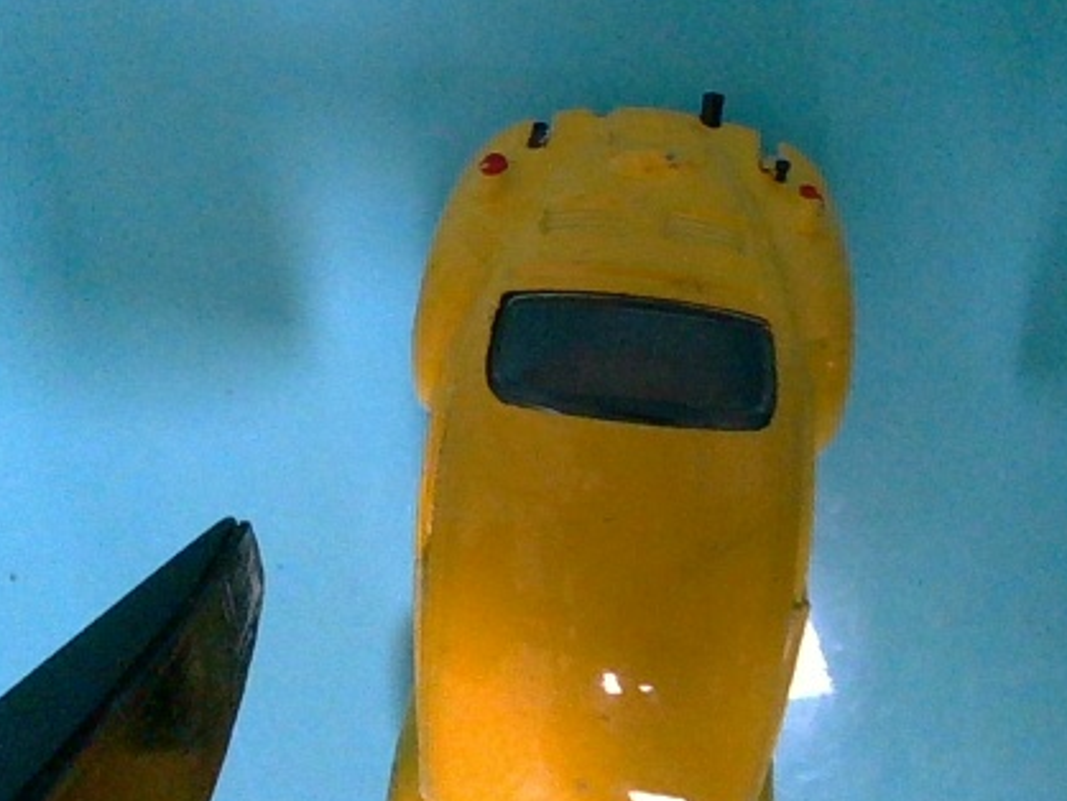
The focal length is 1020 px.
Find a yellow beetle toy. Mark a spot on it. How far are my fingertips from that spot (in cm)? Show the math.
Where the fingertips would meet: at (652, 527), depth ~ 10.2 cm
Yellow beetle toy: at (616, 526), depth ~ 8.3 cm
Forward = object depth - fingertip depth = 8.3 - 10.2 = -1.9 cm
Right of the fingertips ~ -0.5 cm
Down from the fingertips ~ -0.4 cm
Straight-line distance = sqrt(forward**2 + right**2 + down**2) = sqrt((-1.9)**2 + (-0.5)**2 + (-0.4)**2) = 2.0 cm
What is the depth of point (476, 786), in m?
0.086
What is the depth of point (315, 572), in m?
0.134
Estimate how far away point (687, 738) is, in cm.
8.3
